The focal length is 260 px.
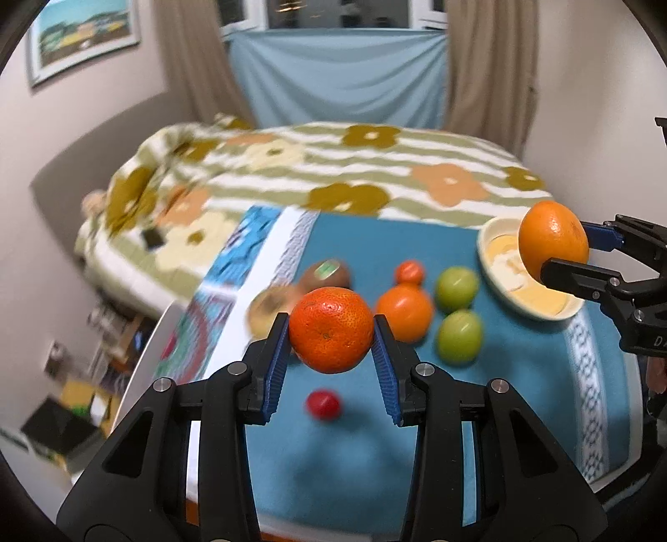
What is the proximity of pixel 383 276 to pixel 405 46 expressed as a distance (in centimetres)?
145.5

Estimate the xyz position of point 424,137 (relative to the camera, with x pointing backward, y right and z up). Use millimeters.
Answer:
(-1046, 427, 542)

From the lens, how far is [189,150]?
105.0 centimetres

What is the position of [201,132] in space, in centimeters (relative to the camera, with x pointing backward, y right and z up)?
(-119.3, -73.3, 68.8)

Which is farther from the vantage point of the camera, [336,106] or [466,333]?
[336,106]

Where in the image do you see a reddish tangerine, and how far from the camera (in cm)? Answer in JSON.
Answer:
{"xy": [331, 330], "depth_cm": 9.4}

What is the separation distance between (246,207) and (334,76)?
3.473 feet

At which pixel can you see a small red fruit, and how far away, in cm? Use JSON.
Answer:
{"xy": [322, 404], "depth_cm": 19.8}

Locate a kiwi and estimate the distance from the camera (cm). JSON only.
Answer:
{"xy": [326, 272], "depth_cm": 29.0}

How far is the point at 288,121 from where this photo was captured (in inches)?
58.68

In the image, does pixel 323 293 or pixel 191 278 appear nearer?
pixel 323 293

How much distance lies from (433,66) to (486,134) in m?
0.513

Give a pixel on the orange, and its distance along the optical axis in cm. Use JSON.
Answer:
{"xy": [552, 240], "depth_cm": 10.7}

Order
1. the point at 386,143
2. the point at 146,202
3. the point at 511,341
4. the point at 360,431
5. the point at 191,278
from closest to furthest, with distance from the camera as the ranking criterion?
the point at 360,431
the point at 511,341
the point at 191,278
the point at 146,202
the point at 386,143

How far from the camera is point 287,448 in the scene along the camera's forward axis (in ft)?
0.616

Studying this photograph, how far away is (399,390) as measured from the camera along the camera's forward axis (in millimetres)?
69

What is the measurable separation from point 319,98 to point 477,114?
3.121 feet

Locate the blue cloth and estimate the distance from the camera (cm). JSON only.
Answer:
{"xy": [374, 458], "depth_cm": 17.8}

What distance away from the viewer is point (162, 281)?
57.4cm

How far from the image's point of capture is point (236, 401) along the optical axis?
0.202 ft

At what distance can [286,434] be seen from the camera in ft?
0.651

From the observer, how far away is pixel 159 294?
22.29 inches

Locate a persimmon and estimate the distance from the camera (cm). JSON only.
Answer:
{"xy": [405, 312], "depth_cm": 23.6}
